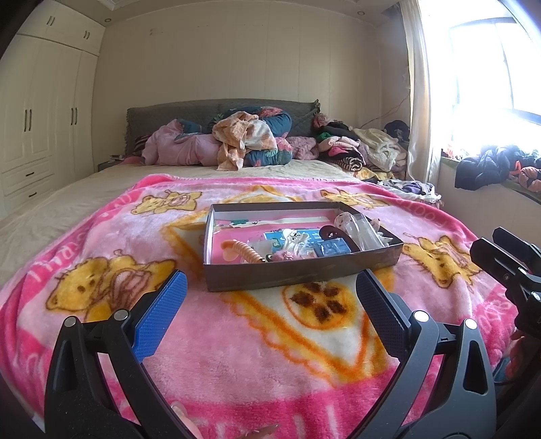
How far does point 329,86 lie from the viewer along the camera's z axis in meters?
2.129

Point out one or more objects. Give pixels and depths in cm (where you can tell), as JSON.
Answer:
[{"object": "peach spiral hair tie", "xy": [245, 250]}, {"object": "pink blanket", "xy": [237, 355], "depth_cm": 15.7}, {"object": "blue packet", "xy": [333, 248], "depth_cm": 26.3}, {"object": "shallow dark cardboard box", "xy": [297, 275], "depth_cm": 25.0}]

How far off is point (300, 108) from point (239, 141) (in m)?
1.221

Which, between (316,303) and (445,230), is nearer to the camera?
(316,303)

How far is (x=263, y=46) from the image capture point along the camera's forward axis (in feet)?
6.117

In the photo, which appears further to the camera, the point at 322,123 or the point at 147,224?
the point at 322,123

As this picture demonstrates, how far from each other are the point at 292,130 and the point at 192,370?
218.4cm

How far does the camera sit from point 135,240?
0.331 m

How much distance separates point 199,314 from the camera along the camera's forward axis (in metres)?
0.197

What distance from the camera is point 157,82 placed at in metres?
1.842

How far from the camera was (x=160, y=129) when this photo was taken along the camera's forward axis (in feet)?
5.541

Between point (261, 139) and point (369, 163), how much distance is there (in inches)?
40.85

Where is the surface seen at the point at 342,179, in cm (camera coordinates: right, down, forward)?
(37.5, -18.8, 103.2)

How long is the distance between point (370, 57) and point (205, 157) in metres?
2.615

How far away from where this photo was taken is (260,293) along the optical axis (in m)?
0.238

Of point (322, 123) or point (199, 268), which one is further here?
point (322, 123)

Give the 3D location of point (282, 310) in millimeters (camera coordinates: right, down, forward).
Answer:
(14, 106, 213)

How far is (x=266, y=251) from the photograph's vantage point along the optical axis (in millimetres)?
303
